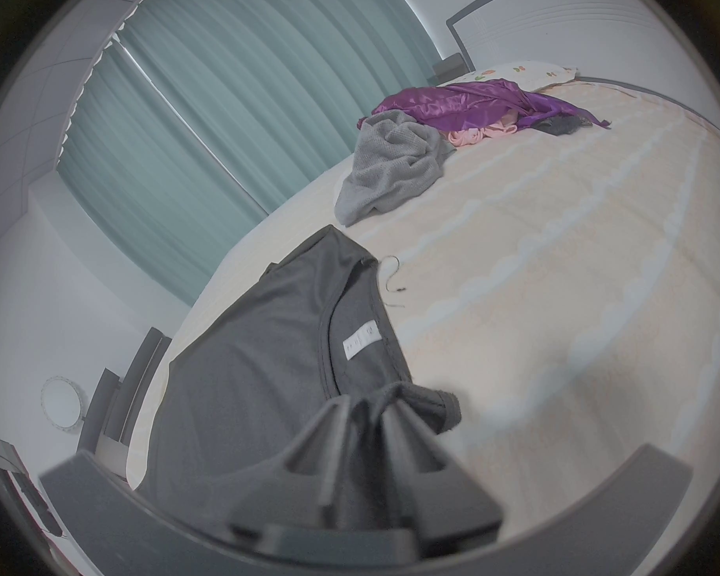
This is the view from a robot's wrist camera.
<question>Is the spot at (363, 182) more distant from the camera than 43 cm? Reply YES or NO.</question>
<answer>NO</answer>
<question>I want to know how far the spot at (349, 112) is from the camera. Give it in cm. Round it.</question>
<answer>113 cm</answer>
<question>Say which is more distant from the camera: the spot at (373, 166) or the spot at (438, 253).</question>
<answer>The spot at (373, 166)</answer>
